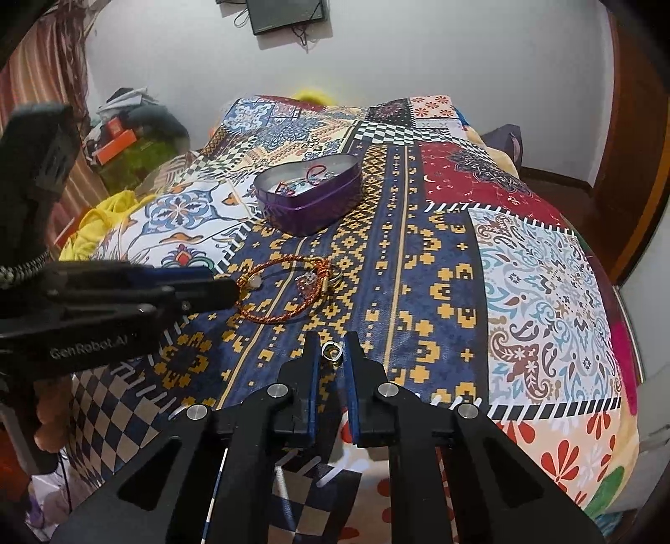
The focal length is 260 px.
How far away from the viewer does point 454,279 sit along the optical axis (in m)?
0.137

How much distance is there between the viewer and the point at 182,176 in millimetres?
490

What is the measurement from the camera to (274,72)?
3.648 ft

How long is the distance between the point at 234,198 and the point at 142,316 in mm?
236

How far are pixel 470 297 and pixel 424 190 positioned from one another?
127 millimetres

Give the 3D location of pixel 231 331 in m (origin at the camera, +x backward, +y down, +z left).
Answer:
(-0.145, 0.033, 0.057)

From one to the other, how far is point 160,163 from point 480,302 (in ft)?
6.256

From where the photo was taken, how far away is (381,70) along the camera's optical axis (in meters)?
1.040

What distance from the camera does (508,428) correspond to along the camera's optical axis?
0.264 feet

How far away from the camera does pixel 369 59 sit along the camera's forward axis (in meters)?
0.998

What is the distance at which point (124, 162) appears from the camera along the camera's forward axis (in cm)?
113.4

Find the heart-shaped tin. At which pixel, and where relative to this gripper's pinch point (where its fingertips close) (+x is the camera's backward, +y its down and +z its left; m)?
[310, 205], offset (-0.054, -0.089, 0.013)

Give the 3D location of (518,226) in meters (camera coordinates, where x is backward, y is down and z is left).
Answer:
(-0.163, -0.041, -0.154)

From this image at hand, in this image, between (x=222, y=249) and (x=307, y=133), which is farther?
(x=307, y=133)

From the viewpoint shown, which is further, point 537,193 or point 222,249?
point 537,193

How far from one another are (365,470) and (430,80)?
1.578 metres

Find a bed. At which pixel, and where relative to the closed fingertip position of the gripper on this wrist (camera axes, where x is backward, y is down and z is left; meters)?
(523, 272), offset (0.000, -0.039, -0.124)

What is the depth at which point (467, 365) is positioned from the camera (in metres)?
0.107

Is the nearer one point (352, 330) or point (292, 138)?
point (352, 330)
